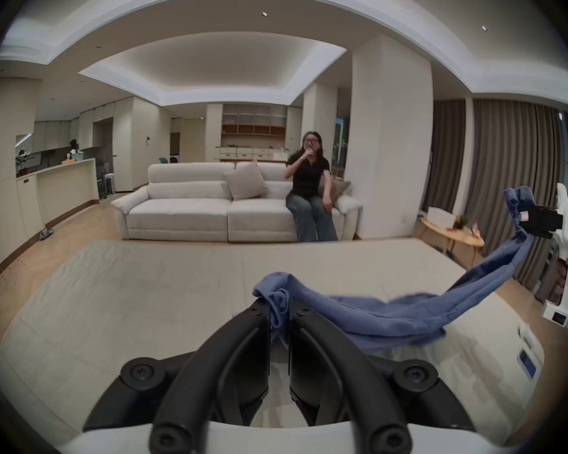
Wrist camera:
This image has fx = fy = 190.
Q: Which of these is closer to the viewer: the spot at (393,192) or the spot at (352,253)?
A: spot at (352,253)
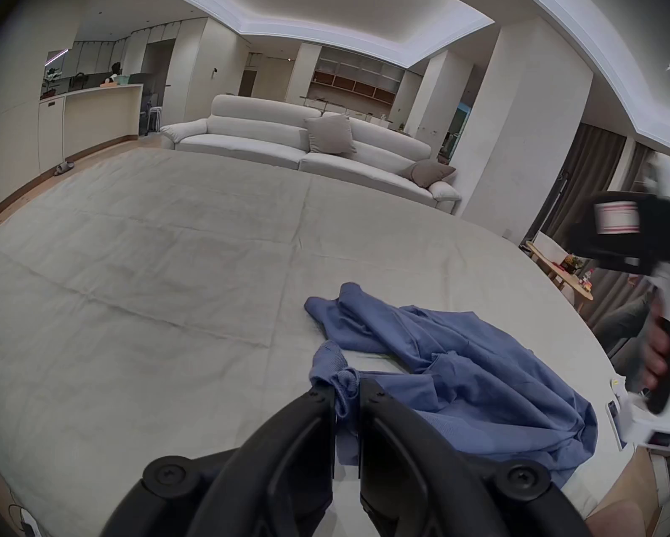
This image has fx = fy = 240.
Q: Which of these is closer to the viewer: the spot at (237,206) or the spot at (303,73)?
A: spot at (237,206)
